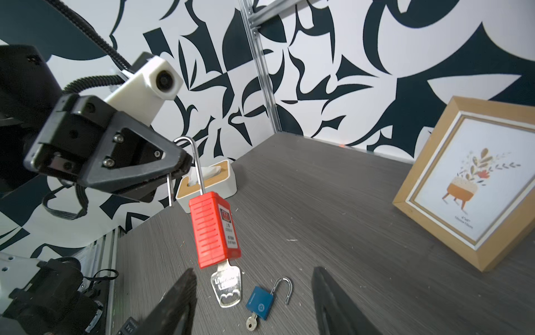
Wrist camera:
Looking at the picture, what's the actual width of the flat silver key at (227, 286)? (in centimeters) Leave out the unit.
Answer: 1.9
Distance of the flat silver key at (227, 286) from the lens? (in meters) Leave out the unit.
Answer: 0.121
